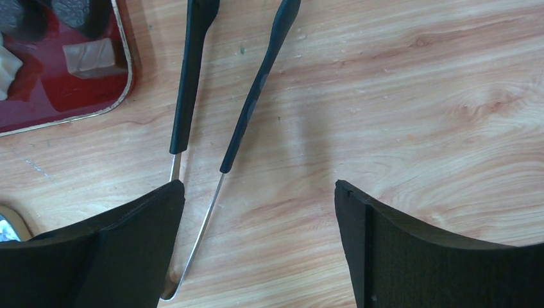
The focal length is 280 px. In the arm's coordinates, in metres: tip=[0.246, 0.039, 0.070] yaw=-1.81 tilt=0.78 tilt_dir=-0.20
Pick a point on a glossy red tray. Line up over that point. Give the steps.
Glossy red tray: at (53, 99)
Spot straight below the gripper: (264, 172)
Offset right in the picture ~ -0.154 m
Offset up in the picture ~ 0.054 m
Picture right, in the arm's axes = (cos(yaw), sin(yaw)) = (cos(-1.81), sin(-1.81)) = (-0.237, -0.972)
Picture up, in the arm's axes = (-sin(yaw), cos(yaw)) = (0.972, -0.237)
Move = offset right * picture right + offset up * picture up = -0.154 * (-0.237, -0.972) + 0.054 * (0.972, -0.237) = (0.089, 0.137) m
Goal = tip + move = (0.246, 0.039) + (0.089, 0.137) = (0.335, 0.176) m
Distance to move = sqrt(0.089**2 + 0.137**2) = 0.163 m
Lined up to begin with (within 0.02 m)? 0.163 >= 0.02, so no
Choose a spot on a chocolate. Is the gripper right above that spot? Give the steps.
Chocolate: at (95, 58)
Spot straight below the gripper: (264, 172)
Offset right in the picture ~ -0.110 m
Offset up in the picture ~ 0.079 m
Picture right, in the arm's axes = (cos(yaw), sin(yaw)) = (cos(-1.81), sin(-1.81)) = (-0.237, -0.972)
Picture up, in the arm's axes = (-sin(yaw), cos(yaw)) = (0.972, -0.237)
Move = offset right * picture right + offset up * picture up = -0.110 * (-0.237, -0.972) + 0.079 * (0.972, -0.237) = (0.103, 0.088) m
Goal = tip + move = (0.246, 0.039) + (0.103, 0.088) = (0.349, 0.127) m
Distance to move = sqrt(0.103**2 + 0.088**2) = 0.135 m
Lined up (within 0.02 m)? 0.135 >= 0.02, so no
